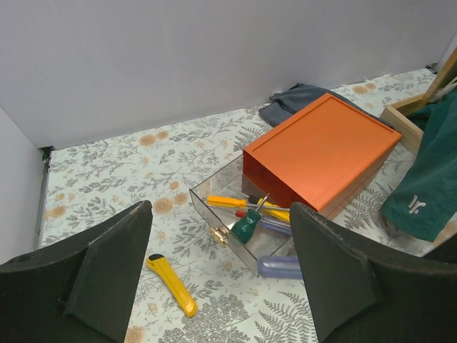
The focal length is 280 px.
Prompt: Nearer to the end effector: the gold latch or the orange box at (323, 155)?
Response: The gold latch

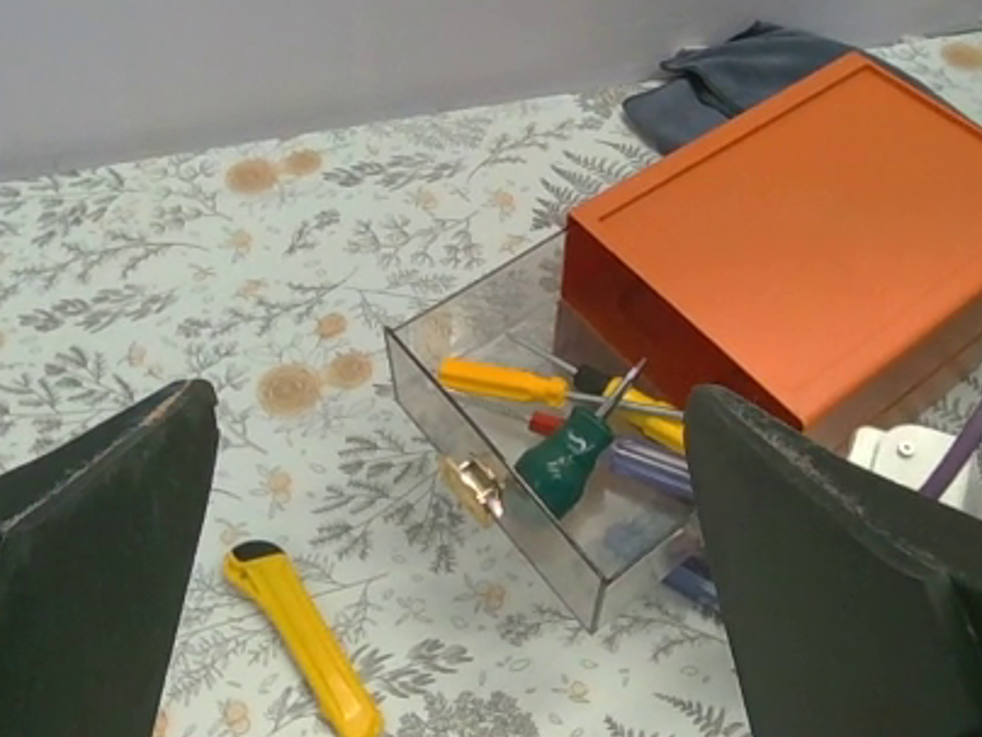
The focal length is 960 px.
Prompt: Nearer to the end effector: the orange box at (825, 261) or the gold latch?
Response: The gold latch

